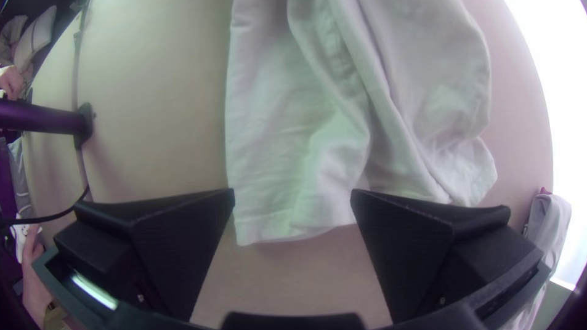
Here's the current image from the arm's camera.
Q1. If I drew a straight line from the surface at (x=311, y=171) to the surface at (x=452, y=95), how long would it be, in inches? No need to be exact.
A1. ~6 inches

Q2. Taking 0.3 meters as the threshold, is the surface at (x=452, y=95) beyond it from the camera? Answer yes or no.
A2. no

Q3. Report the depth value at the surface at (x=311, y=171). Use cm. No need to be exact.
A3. ~13 centimeters

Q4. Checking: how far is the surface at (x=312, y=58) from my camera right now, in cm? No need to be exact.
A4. ~15 centimeters

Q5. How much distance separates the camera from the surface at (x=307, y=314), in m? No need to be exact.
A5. ~0.18 meters

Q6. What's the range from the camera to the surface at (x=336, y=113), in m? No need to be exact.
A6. ~0.15 meters

